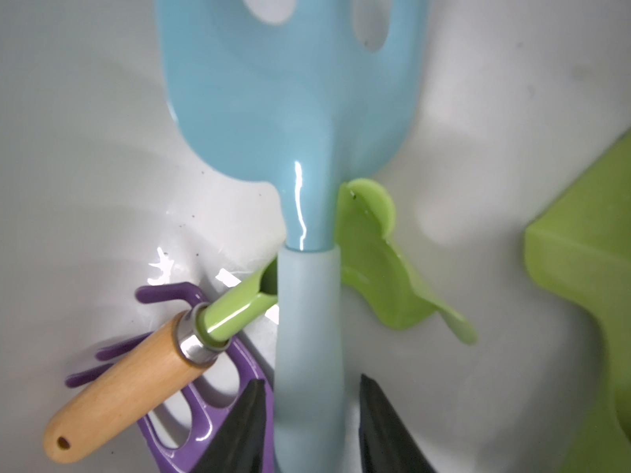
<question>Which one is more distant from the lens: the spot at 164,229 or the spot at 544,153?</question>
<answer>the spot at 164,229</answer>
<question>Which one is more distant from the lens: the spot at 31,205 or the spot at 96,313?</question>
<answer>the spot at 96,313</answer>
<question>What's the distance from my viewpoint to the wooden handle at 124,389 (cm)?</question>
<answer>9.3cm</answer>
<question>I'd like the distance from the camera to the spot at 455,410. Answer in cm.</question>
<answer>9.1cm</answer>
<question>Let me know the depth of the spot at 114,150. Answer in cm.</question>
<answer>8.3cm</answer>
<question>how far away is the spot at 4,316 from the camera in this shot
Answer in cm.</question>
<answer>8.1cm</answer>
